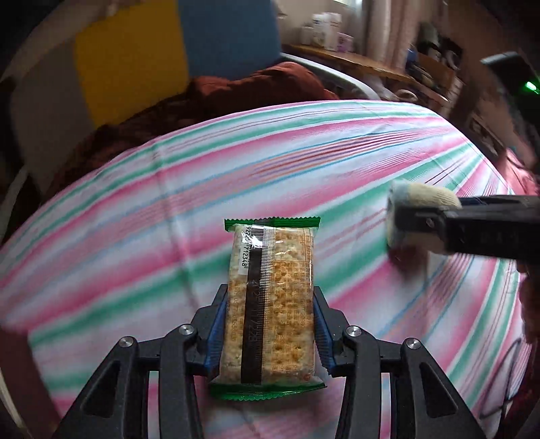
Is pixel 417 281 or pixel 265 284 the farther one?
pixel 417 281

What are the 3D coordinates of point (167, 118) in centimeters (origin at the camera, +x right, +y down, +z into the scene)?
(-26.5, -31.0, 43.3)

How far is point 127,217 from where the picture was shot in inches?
6.12

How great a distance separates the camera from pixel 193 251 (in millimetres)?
141

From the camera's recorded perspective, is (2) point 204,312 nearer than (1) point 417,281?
Yes

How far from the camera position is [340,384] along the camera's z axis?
96 millimetres

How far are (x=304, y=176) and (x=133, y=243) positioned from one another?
6.41 inches

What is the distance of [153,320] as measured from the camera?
11.3 cm

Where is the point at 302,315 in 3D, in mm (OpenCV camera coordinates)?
(17, 39, 96)

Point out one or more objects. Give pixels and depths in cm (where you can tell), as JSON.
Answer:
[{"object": "cracker packet", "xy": [270, 304], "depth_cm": 9.8}, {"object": "rust-brown blanket", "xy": [236, 91], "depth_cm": 33.3}, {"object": "wooden shelf", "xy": [354, 61]}, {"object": "striped cloth", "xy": [236, 176], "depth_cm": 18.3}]

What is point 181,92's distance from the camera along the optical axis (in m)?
0.53

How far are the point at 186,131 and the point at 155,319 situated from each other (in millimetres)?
225

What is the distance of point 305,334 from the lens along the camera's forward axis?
0.09 metres

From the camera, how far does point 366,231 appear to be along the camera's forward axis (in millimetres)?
157

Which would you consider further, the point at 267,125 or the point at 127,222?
the point at 267,125

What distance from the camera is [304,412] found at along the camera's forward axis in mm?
87

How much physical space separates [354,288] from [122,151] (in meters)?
0.49

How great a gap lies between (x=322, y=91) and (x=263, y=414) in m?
0.44
